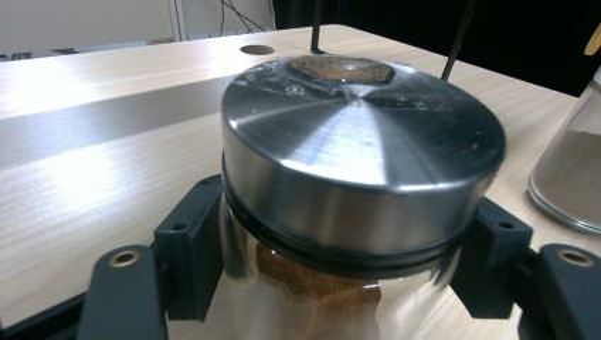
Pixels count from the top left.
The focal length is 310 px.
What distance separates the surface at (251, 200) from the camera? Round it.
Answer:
~6 centimetres
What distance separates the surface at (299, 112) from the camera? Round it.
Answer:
~7 centimetres
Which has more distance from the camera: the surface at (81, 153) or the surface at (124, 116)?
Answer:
The surface at (124, 116)
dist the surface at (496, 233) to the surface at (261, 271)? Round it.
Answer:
~6 centimetres
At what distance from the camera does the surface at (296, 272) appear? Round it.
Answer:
~7 centimetres
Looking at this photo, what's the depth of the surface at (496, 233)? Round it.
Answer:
~7 centimetres
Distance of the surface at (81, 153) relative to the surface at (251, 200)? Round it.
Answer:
~33 centimetres
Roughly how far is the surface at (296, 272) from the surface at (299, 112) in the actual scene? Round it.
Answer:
~4 centimetres
